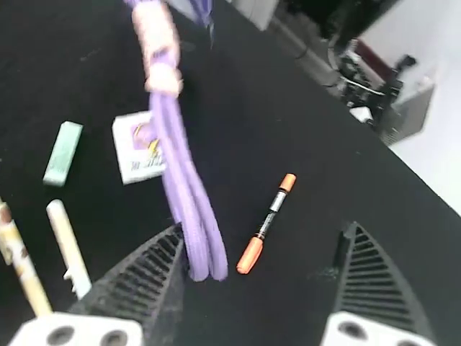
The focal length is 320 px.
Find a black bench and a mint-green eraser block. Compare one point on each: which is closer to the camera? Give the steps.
Black bench: at (302, 108), depth ≈ 44.1 cm
Mint-green eraser block: at (63, 151), depth ≈ 30.6 cm
Compare the depths: 30.6 < 44.1
Closer to the camera: mint-green eraser block
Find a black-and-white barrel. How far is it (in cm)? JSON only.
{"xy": [268, 224], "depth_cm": 36.2}
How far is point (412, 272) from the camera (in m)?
0.425
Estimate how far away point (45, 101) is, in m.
0.320
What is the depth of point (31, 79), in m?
0.321
